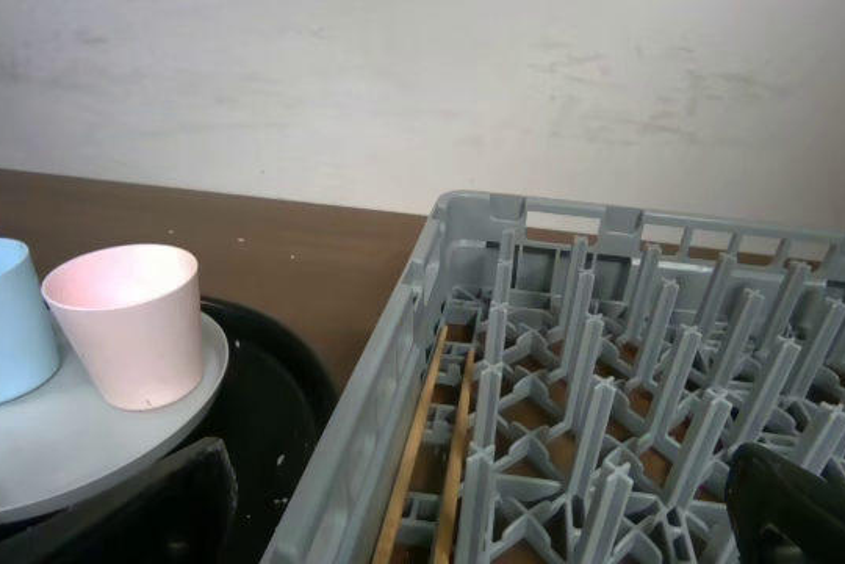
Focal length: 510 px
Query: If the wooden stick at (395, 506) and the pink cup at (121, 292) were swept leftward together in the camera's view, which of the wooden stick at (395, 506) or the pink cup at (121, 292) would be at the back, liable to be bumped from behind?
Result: The wooden stick.
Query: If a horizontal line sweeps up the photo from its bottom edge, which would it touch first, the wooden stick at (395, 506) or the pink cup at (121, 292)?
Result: The wooden stick.
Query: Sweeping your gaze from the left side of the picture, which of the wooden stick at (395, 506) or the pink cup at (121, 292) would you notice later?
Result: The wooden stick.
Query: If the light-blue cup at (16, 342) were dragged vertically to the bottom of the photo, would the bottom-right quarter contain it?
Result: No.
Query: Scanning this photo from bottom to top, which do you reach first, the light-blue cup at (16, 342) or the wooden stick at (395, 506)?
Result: The wooden stick.
